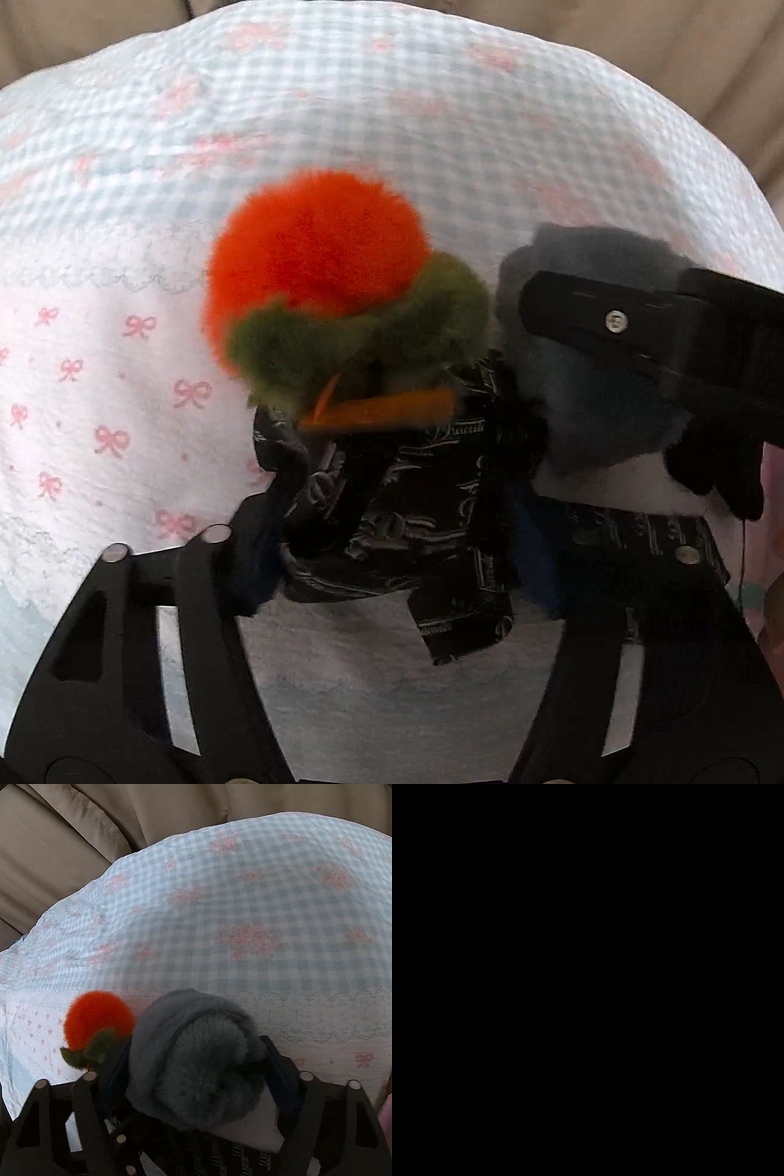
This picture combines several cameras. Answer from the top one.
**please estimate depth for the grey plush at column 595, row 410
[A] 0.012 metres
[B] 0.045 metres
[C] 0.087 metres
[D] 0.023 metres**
C

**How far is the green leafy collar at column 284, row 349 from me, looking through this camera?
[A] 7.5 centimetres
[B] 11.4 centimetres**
A

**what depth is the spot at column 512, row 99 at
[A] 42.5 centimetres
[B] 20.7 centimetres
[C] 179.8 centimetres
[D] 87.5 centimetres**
B

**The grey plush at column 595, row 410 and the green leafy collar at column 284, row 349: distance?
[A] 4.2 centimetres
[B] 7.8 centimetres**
B

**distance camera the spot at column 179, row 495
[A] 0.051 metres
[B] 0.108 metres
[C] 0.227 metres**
B

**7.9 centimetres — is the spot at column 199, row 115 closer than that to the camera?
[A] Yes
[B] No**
B

